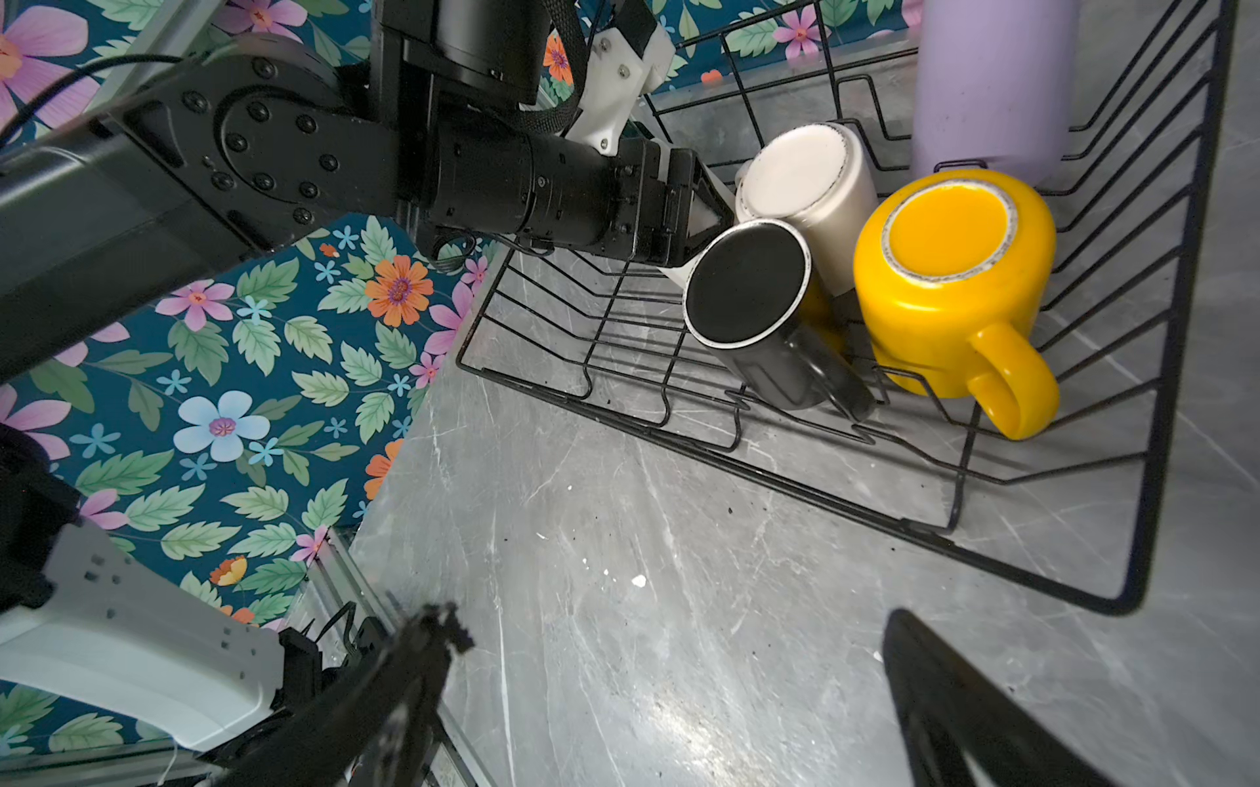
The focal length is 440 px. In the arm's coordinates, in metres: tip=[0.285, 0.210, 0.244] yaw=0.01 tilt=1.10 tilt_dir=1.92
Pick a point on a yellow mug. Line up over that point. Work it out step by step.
Yellow mug: pixel (955, 244)
Going straight down, the gripper lands at: (872, 646)
Error right in the picture: about 0.092 m
Error up in the picture: about 0.141 m
Picture right, in the arm's axes = (cos(yaw), sin(yaw)) = (cos(0.01), sin(0.01)) = (1.000, 0.010)
Picture up, in the arm's axes = (-sin(yaw), cos(yaw)) = (-0.010, 1.000)
Move = error right * picture right + error up * picture up = 0.092 * (1.000, 0.010) + 0.141 * (-0.010, 1.000) = (0.091, 0.142) m
Target = tip + move = (0.285, 0.210) + (0.091, 0.142) = (0.376, 0.352) m
Length of the move = sqrt(0.091^2 + 0.142^2) = 0.169 m
Lined up already (within 0.02 m)? 0.169 >= 0.02, so no
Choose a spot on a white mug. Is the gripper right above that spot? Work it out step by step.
White mug: pixel (807, 184)
Going straight down, the gripper lands at: (872, 646)
Error right in the picture: about 0.040 m (measured in the arm's xy plane; from this camera angle, the point appears left of the landing spot)
Error up in the picture: about 0.229 m
Picture right, in the arm's axes = (cos(yaw), sin(yaw)) = (cos(0.01), sin(0.01)) = (1.000, 0.010)
Picture up, in the arm's axes = (-sin(yaw), cos(yaw)) = (-0.010, 1.000)
Move = error right * picture right + error up * picture up = 0.040 * (1.000, 0.010) + 0.229 * (-0.010, 1.000) = (0.038, 0.229) m
Target = tip + move = (0.285, 0.210) + (0.038, 0.229) = (0.323, 0.439) m
Length of the move = sqrt(0.038^2 + 0.229^2) = 0.232 m
Lined up (within 0.02 m)? 0.232 >= 0.02, so no
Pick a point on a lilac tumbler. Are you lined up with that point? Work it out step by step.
Lilac tumbler: pixel (995, 47)
Going straight down, the gripper lands at: (872, 646)
Error right in the picture: about 0.139 m
Error up in the picture: about 0.238 m
Picture right, in the arm's axes = (cos(yaw), sin(yaw)) = (cos(0.01), sin(0.01)) = (1.000, 0.010)
Picture up, in the arm's axes = (-sin(yaw), cos(yaw)) = (-0.010, 1.000)
Move = error right * picture right + error up * picture up = 0.139 * (1.000, 0.010) + 0.238 * (-0.010, 1.000) = (0.137, 0.239) m
Target = tip + move = (0.285, 0.210) + (0.137, 0.239) = (0.422, 0.449) m
Length of the move = sqrt(0.137^2 + 0.239^2) = 0.275 m
Lined up (within 0.02 m)? 0.275 >= 0.02, so no
